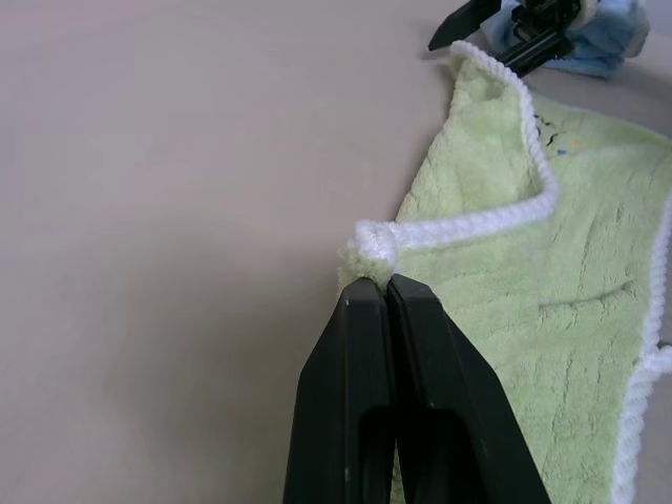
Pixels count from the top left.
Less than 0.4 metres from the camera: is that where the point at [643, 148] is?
yes

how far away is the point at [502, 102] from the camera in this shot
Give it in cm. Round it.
I'd estimate 25 centimetres.

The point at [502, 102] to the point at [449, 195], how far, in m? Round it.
They're about 0.09 metres apart.

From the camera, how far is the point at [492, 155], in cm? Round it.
Estimated at 23 centimetres.

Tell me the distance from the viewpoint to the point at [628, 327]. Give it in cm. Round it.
Estimated at 17 centimetres.

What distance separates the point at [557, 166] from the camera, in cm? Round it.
24 centimetres or so.

